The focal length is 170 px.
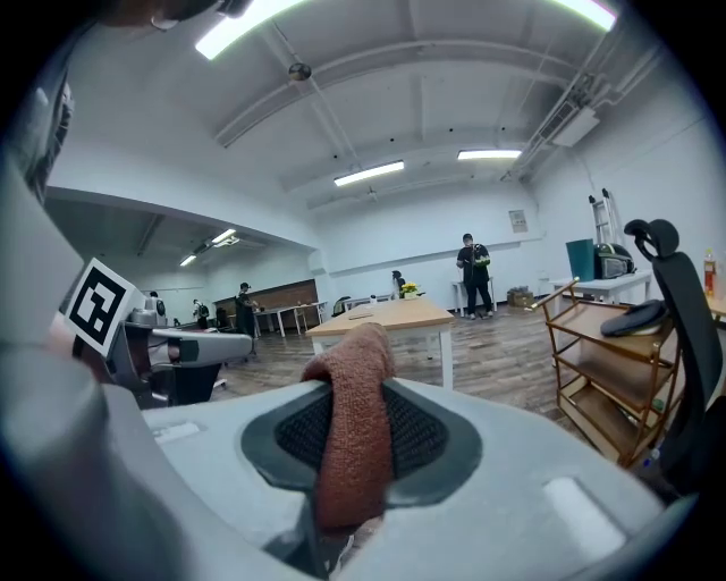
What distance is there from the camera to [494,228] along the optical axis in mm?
3294

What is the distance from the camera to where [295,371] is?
2074 mm

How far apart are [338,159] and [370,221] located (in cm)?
159.3

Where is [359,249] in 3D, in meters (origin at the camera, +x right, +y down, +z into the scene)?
(-0.148, -1.057, 4.100)

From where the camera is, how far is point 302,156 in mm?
2465

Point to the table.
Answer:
(386, 319)

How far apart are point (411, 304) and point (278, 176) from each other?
136.94 inches

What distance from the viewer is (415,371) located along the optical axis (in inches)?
65.19

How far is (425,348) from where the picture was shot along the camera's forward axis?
217.1 cm

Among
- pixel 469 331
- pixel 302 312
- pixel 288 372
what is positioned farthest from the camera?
pixel 302 312

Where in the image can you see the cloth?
(353, 432)

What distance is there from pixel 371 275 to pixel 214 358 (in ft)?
13.38

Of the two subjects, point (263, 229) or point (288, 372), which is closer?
point (288, 372)

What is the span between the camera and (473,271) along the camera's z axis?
2.83 meters

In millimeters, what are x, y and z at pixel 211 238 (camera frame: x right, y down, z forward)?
(-4189, -1463, 3640)

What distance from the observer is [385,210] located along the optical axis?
3.85 meters

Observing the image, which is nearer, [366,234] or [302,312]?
[366,234]

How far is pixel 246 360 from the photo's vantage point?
2654 millimetres

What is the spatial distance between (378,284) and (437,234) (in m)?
1.82
